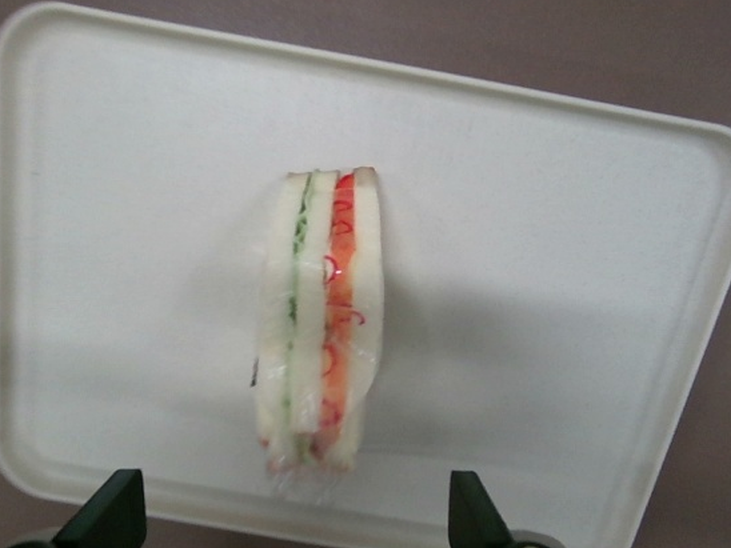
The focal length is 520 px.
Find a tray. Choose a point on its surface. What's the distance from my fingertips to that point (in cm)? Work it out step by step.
Where the fingertips would meet: at (301, 478), depth ≈ 16.3 cm
Tray: at (111, 226), depth ≈ 27.2 cm
Ahead = object depth - fingertip depth = 27.2 - 16.3 = 10.9 cm
Right of the fingertips ≈ -10.8 cm
Down from the fingertips ≈ -9.8 cm
Straight-line distance = √(ahead² + right² + down²) = √(10.9² + (-10.8)² + (-9.8)²) = 18.2 cm
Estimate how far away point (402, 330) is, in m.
0.282
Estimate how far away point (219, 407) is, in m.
0.296
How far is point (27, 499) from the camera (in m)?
0.317
